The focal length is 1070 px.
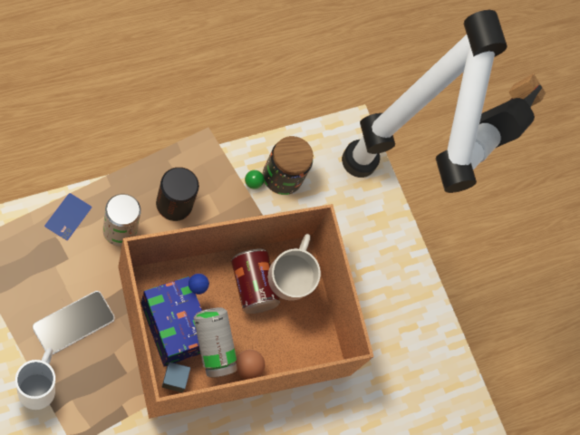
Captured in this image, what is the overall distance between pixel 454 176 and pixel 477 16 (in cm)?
27.5

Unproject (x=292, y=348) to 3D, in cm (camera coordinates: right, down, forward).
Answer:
(0.4, 25.5, 208.1)

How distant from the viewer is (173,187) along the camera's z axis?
2032mm

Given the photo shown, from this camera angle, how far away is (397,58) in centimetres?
347.8

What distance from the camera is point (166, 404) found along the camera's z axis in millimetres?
1878

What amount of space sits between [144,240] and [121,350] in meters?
0.230

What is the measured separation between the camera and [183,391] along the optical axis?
1.992 m

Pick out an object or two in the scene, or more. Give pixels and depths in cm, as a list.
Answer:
- box (172, 320): 196.1 cm
- can (177, 193): 202.9 cm

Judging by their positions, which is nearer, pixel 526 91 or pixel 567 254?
pixel 526 91

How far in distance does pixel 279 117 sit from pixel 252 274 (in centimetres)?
134.5

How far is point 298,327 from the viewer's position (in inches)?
82.62

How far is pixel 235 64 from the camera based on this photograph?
10.989 ft

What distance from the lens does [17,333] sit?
198.8 cm

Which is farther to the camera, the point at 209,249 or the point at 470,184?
the point at 209,249

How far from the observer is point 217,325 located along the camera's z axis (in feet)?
6.239

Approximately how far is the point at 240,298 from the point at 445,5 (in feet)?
6.121

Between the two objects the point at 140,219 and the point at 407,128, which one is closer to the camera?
the point at 140,219

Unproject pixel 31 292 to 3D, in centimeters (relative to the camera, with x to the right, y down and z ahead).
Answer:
(-48.9, 14.1, 201.9)
